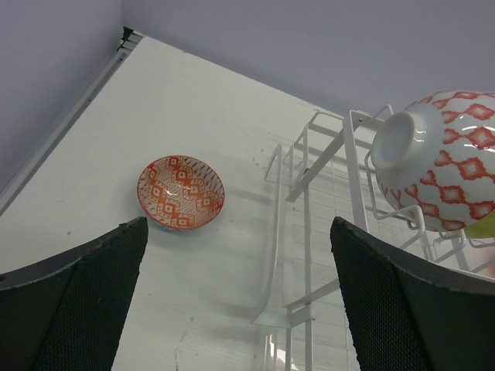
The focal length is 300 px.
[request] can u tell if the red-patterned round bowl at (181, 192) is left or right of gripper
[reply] left
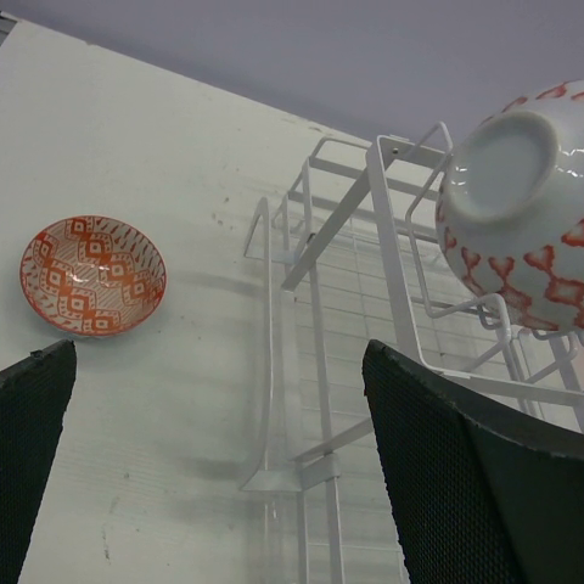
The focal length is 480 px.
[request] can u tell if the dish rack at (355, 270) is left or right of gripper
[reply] right
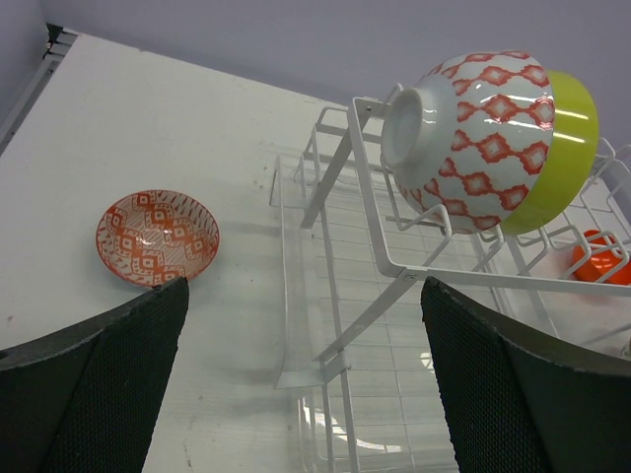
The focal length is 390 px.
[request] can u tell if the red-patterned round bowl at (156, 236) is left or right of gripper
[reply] left
